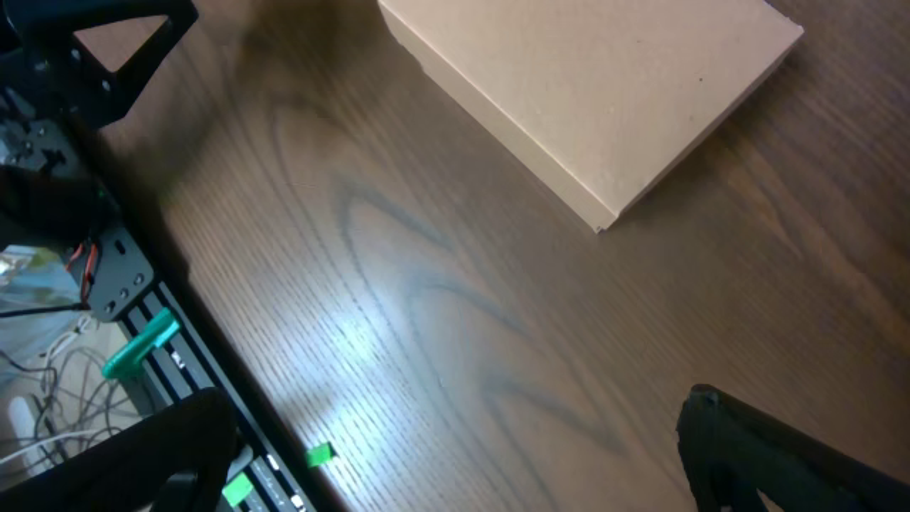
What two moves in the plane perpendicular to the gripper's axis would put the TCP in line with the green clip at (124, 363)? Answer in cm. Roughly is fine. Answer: 27 cm left; 17 cm down
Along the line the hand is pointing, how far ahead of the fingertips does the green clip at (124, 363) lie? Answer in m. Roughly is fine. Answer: around 0.24 m
